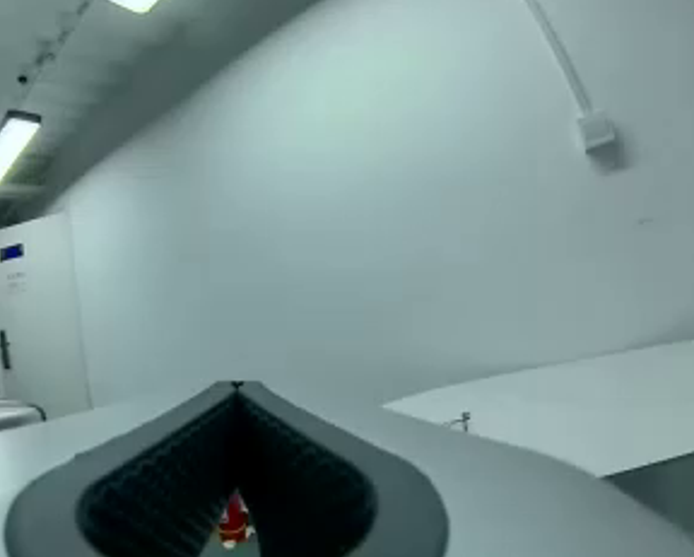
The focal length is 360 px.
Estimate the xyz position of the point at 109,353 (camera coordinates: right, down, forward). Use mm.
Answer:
(-1454, 536, 2012)

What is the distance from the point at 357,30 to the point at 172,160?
107.2 centimetres

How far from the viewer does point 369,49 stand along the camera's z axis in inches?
44.39

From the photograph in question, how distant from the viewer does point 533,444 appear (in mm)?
698

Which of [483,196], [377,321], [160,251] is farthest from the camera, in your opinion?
[160,251]

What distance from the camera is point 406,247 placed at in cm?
119.2

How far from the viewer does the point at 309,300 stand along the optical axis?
4.465 ft

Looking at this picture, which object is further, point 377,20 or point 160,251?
point 160,251

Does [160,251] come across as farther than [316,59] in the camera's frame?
Yes

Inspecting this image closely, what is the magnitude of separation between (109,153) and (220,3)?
115.2 cm

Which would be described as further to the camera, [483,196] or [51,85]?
[51,85]

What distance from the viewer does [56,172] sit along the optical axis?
2.168 meters

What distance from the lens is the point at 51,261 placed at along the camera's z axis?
2.105 meters

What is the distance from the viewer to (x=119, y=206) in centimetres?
181.7

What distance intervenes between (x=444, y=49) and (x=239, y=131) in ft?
2.812

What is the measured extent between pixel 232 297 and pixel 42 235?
1862 mm

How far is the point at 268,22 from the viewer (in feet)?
4.126

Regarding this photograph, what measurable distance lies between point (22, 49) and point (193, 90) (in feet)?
3.068

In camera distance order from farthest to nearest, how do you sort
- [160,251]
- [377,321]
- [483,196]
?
[160,251] → [377,321] → [483,196]

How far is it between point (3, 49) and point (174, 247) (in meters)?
1.355

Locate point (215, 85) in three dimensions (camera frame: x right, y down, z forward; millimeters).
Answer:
(-563, -865, 1412)

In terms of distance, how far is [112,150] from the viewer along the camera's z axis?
5.894 feet

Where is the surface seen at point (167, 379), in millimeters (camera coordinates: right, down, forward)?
(-905, 565, 1772)
